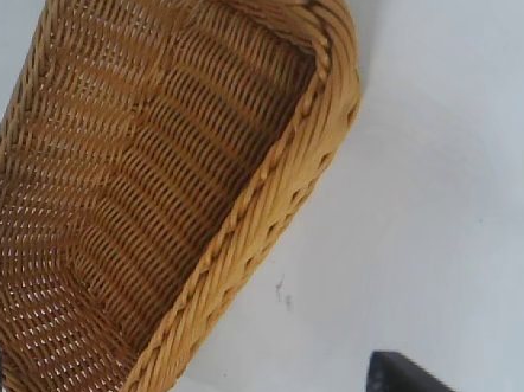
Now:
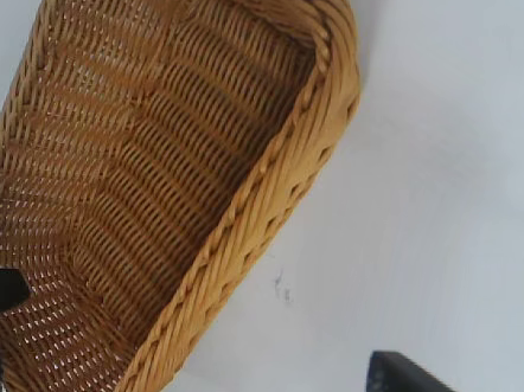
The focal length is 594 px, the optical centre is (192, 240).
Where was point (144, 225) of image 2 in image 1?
[145, 231]
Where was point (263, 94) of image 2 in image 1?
[264, 100]
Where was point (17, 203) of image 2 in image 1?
[19, 209]
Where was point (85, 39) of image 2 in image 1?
[87, 46]
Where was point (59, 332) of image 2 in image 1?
[61, 337]
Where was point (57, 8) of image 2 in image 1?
[59, 16]
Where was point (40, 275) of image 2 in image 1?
[42, 281]
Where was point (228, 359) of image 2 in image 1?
[229, 364]
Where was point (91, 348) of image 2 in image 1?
[93, 354]
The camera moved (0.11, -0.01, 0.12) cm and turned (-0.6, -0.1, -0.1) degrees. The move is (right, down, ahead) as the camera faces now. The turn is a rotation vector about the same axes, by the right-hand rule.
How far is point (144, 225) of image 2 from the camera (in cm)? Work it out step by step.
Match in image 1: (145, 231)
Lens distortion: small
With the camera's turn undone = (145, 231) rotated by (0.6, 0.1, 0.1) degrees = (146, 225)
Disparity in x = 146 - 144 = 2 px, too small to triangulate
Depth ≈ 38.1 cm
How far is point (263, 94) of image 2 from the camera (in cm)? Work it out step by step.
Match in image 1: (264, 100)
Lens distortion: small
With the camera's turn undone = (264, 100) rotated by (0.6, 0.1, 0.1) degrees = (265, 94)
Disparity in x = 265 - 263 = 2 px, too small to triangulate
Depth ≈ 32.3 cm
